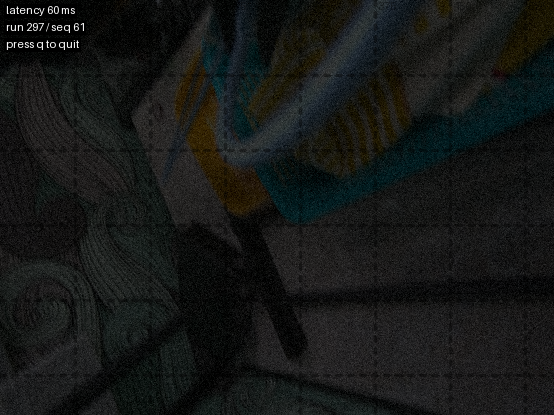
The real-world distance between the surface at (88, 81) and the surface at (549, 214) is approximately 0.974 m.
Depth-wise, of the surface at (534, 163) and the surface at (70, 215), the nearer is the surface at (534, 163).
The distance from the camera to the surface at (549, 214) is 0.285 m.
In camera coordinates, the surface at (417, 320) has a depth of 0.393 m.
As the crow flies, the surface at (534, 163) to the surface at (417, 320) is 0.230 m.
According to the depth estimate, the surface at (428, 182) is 0.333 m from the camera.
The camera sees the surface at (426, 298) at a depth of 0.376 m.
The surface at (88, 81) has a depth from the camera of 0.680 m.
